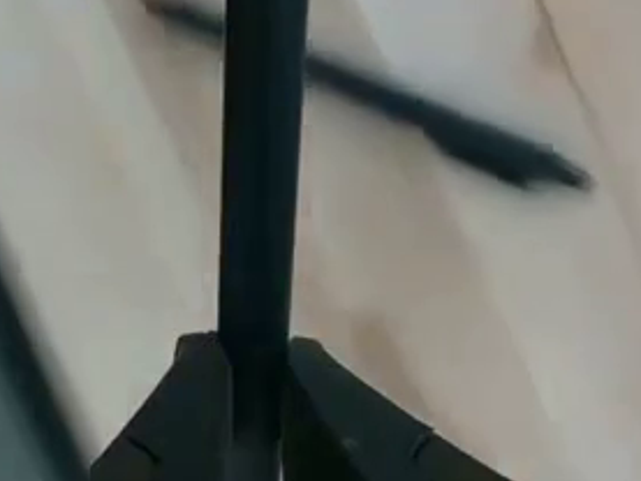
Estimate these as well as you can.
[request] Estimate the true distance between the surface at (114, 54) and the black pen at (267, 61). No need to be exact.
[reply] 0.16 meters
[request] Could you estimate how much farther the surface at (114, 54) is from the camera than the black pen at (267, 61)? No need to be exact.
[reply] 0.15 meters
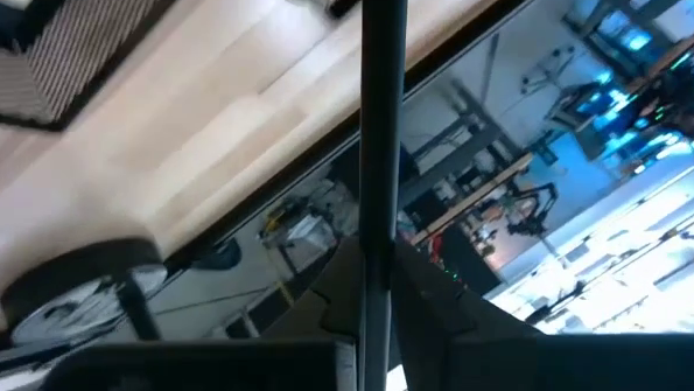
[request] Estimate the true distance between the black pen at (378, 121) and the surface at (348, 203). No need to be exact.
[reply] 3.37 meters
[request] Could you estimate how much farther the surface at (616, 284) is from the camera than the surface at (208, 131)? No need to be exact.
[reply] 3.40 meters
